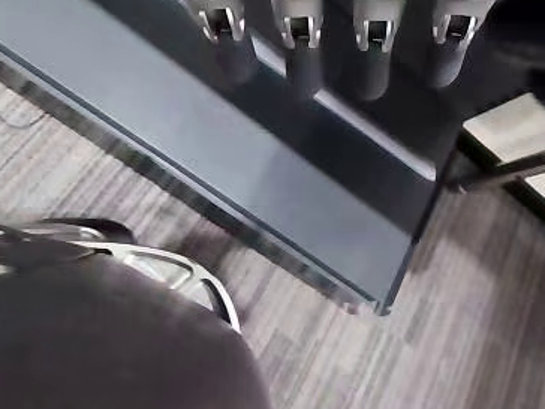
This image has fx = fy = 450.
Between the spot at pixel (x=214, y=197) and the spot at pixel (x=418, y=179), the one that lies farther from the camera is the spot at pixel (x=418, y=179).
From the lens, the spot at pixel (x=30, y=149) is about 611 millimeters away.
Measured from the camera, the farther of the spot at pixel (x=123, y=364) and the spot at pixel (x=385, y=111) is the spot at pixel (x=385, y=111).
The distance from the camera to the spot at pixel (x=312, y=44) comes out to 147 millimeters.
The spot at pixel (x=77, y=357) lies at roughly 157 millimeters from the camera.
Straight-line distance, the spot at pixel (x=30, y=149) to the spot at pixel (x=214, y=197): 245 millimeters.
